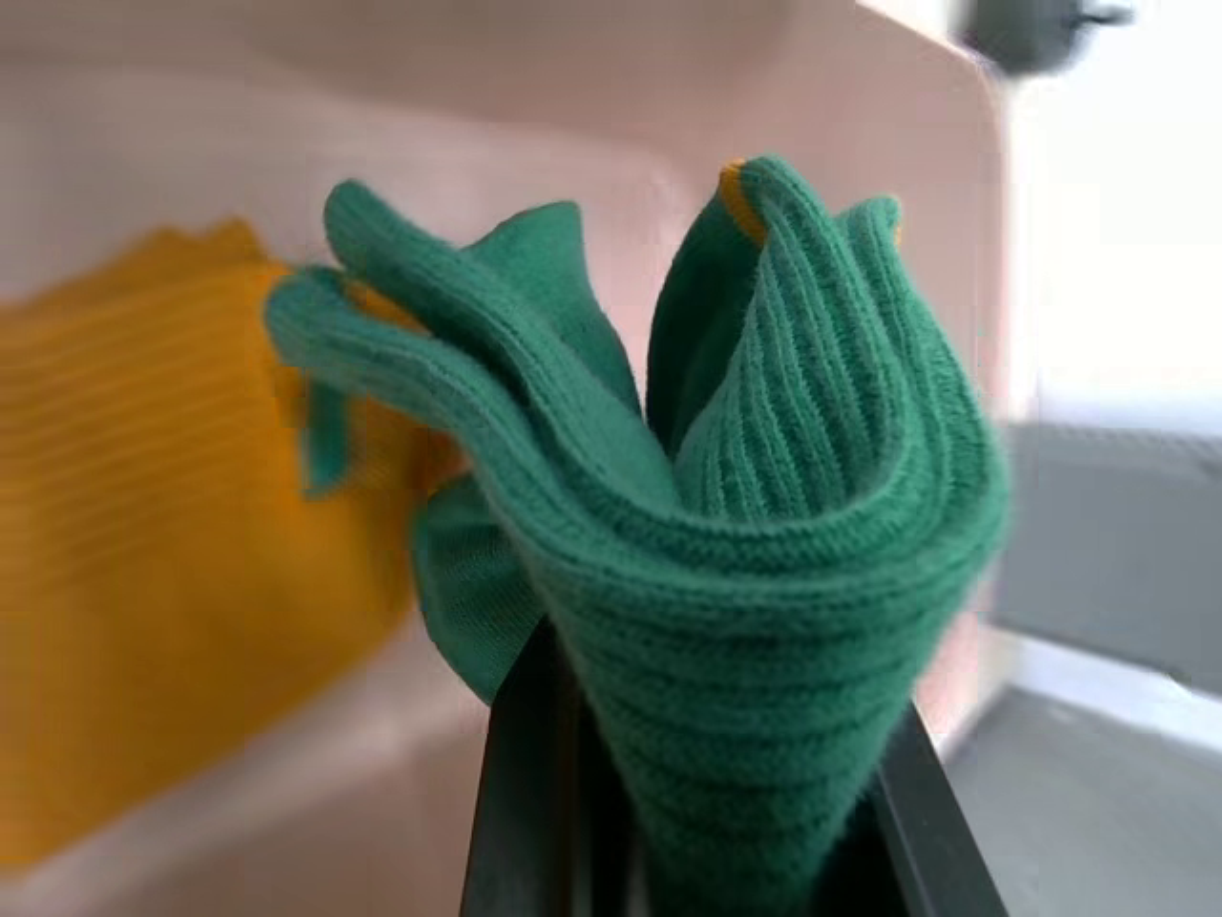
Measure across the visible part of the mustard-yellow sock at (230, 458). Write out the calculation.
True span ≈ 9.7 cm
Edge pixels: (230, 222), (230, 751)
Span in the image = 751 − 222 = 529 px
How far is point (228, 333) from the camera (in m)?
0.12
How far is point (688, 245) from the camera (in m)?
0.10
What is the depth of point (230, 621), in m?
0.13
